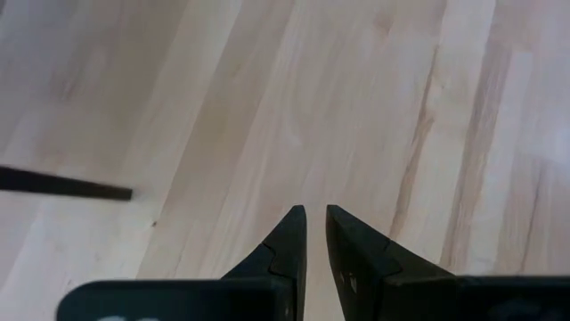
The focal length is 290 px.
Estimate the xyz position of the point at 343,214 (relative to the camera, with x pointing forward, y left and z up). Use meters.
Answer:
(0.096, -0.019, -0.017)

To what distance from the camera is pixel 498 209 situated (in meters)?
0.251

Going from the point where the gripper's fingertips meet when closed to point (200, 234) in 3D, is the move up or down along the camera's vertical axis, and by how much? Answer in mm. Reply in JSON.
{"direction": "down", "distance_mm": 39}

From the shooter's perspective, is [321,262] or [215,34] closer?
[321,262]

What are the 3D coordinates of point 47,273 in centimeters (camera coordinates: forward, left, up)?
(22.5, 18.9, -8.7)

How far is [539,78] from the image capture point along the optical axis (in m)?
0.273

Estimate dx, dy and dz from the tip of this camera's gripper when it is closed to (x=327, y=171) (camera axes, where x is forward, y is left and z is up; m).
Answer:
(0.140, -0.024, 0.012)

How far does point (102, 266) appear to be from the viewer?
0.228 metres

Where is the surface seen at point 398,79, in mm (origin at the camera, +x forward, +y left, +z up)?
(266, -103, 78)

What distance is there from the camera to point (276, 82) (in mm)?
260

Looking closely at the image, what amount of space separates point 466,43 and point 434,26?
3.5 cm

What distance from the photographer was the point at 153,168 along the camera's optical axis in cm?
24.3

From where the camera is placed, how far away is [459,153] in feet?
0.844

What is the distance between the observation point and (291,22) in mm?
271

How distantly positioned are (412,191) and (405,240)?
4.2 centimetres

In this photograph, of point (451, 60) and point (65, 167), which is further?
point (451, 60)

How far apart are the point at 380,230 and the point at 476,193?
0.094 metres

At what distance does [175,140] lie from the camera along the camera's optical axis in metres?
0.247

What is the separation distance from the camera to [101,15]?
10.34 inches

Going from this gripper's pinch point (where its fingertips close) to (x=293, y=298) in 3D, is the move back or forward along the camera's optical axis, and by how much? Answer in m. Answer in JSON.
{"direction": "back", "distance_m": 0.052}

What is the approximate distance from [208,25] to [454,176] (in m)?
0.262

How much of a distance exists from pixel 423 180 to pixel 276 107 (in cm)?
14.4

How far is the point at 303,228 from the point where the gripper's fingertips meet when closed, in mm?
26

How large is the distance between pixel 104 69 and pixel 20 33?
8.2 centimetres
